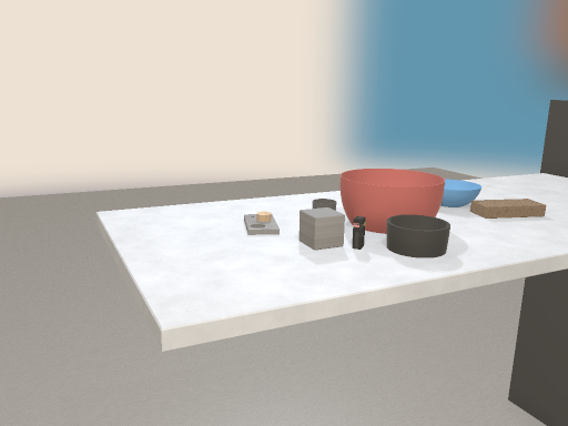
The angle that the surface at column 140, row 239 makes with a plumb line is 90 degrees.
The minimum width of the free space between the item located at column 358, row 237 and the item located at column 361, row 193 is 0.070 m.
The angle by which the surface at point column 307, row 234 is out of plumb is 0 degrees.
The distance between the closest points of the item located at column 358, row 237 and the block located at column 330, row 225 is 0.016 m.
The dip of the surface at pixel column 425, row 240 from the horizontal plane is 87 degrees.
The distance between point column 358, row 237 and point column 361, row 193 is 0.115 m.
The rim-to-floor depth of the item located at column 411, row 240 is 0.041 m.
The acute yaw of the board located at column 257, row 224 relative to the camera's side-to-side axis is 82 degrees.
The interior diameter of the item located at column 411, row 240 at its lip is 0.098 m.
